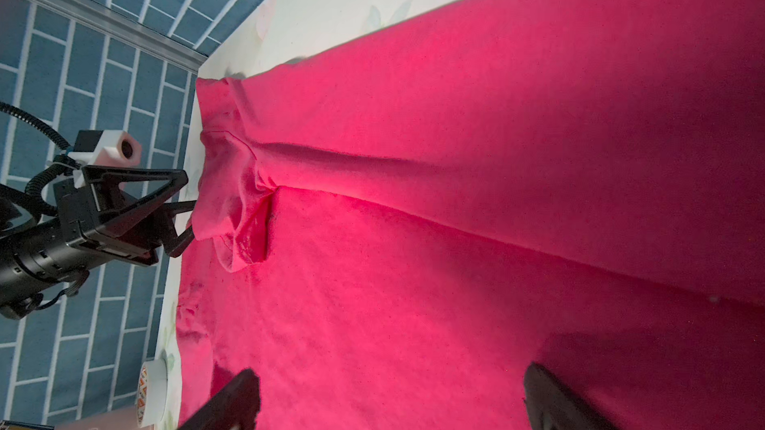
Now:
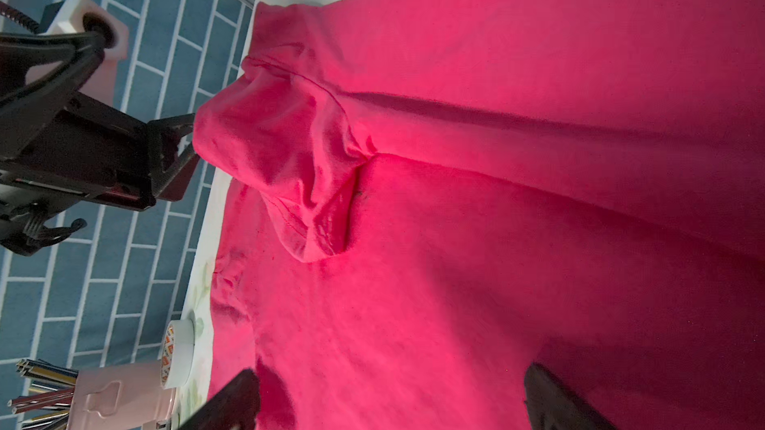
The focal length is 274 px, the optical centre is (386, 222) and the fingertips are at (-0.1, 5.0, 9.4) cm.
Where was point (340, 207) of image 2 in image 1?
[256, 228]
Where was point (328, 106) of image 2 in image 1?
[246, 155]
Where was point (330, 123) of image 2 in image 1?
[246, 167]
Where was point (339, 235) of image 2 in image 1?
[258, 248]
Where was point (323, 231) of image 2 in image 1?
[243, 246]
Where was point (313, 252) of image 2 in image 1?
[238, 263]
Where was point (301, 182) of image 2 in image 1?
[229, 214]
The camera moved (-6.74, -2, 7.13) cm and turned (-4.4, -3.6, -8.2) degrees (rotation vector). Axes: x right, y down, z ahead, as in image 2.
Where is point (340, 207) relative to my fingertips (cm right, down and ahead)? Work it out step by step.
Match in image 1: (256, 228)
Lens distortion: small
Without the rotation = (256, 228) rotated by (4.4, 3.6, 8.2) degrees = (278, 190)
Parallax in x = 278 - 340 = -62 px
Pixels from centre = 278 - 386 = -108 px
Depth = (focal length * move right - pixels from centre * move ahead) / parallax = (274 * (-6.74) - (-108) * 7.13) / (-62) = (-1846.76 - (-770.04)) / (-62) = -1076.72 / (-62) = 17.4 cm
Right of the camera = (x - centre x) * depth / focal length = (340 - 386) * 17.4 / 274 = -2.9 cm
Down from the camera = (y - centre y) * depth / focal length = (207 - 222) * 17.4 / 274 = -1.0 cm
From the fingertips = (right, down, depth) - fingertips = (-2.9, -1.0, 17.4) - (-0.1, 5.0, 9.4) = (-2.8, -6.0, 8.0) cm
Would the fingertips close on that exact spot? no
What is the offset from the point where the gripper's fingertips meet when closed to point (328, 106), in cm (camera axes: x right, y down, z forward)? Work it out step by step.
Match in image 1: (246, 155)
Lens distortion: small
Without the rotation = (246, 155) rotated by (4.4, 3.6, 8.2) degrees = (276, 116)
Parallax in x = 276 - 328 = -52 px
Pixels from centre = 276 - 386 = -110 px
Depth = (focal length * move right - pixels from centre * move ahead) / parallax = (274 * (-6.74) - (-110) * 7.13) / (-52) = (-1846.76 - (-784.3)) / (-52) = -1062.46 / (-52) = 20.4 cm
Right of the camera: about -4.4 cm
Down from the camera: about -8.1 cm
From the fingertips = (right, down, depth) - fingertips = (-4.4, -8.1, 20.4) - (-0.1, 5.0, 9.4) = (-4.3, -13.1, 11.0) cm
Would the fingertips close on that exact spot? no
